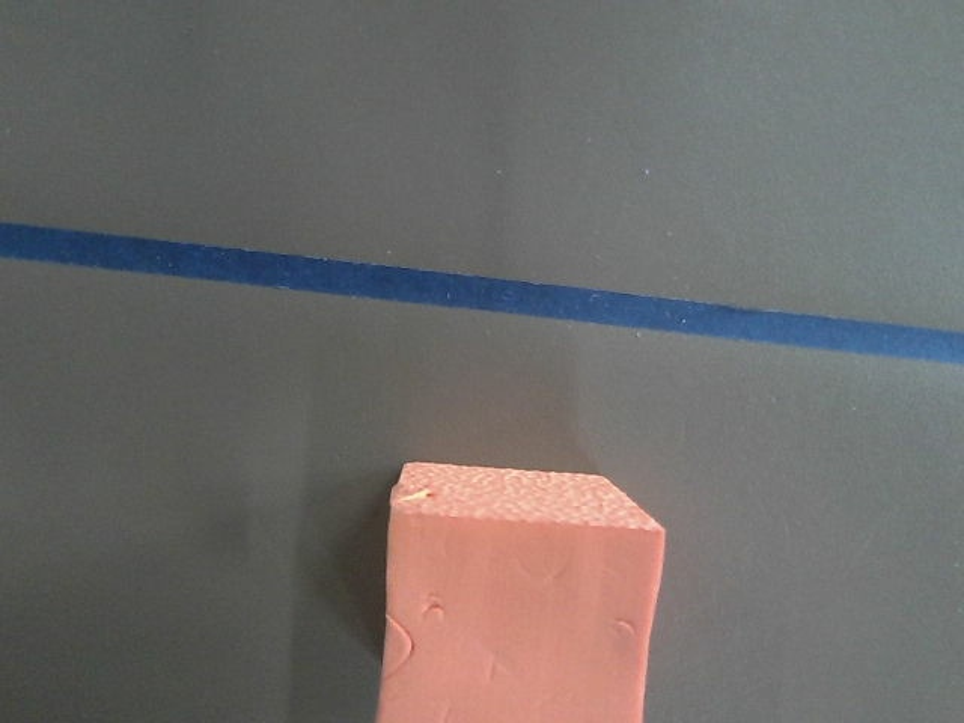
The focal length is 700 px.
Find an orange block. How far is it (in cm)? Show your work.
Location: (523, 573)
Edge pixels: (387, 591), (654, 607)
Size in pixels = sqrt((654 - 387)**2 + (607 - 591)**2) = 267 px
Real size ~ 5.8 cm
Distance from the camera = focal length * real size / size in pixels = 700 * 5.8 / 267 = 15.2 cm
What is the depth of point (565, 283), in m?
0.21
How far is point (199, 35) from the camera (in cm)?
19.8
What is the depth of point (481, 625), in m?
0.15
